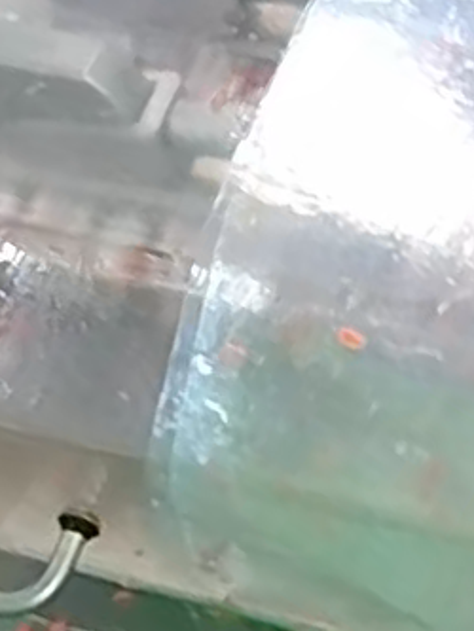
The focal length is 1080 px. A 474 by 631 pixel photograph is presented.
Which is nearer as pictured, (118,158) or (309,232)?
(309,232)

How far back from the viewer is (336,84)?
380 millimetres

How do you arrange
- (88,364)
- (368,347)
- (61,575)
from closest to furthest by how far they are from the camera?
(368,347), (88,364), (61,575)

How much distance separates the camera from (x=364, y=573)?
0.381 meters

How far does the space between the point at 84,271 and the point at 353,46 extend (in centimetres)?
12.7

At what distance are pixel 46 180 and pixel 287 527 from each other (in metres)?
0.185

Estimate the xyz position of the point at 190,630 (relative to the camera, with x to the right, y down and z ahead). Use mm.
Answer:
(-22, 157, 570)

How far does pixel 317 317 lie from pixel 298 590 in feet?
0.531

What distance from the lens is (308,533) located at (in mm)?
379

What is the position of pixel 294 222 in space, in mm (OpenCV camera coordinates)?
(19, -31, 355)

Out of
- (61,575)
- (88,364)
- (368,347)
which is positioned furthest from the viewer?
(61,575)

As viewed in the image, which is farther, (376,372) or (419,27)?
(419,27)

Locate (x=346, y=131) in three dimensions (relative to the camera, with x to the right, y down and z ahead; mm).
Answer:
(38, -64, 371)

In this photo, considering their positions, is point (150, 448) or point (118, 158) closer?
point (150, 448)

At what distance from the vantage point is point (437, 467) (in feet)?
1.165

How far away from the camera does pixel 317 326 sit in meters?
0.355

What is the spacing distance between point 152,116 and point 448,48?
0.409ft

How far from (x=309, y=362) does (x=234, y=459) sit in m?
0.045

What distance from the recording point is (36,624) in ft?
1.901

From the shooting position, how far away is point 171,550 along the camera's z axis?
45.9cm

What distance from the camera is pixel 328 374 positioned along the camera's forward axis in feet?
1.172

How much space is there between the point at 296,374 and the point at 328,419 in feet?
0.060

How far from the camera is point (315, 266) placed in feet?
1.156
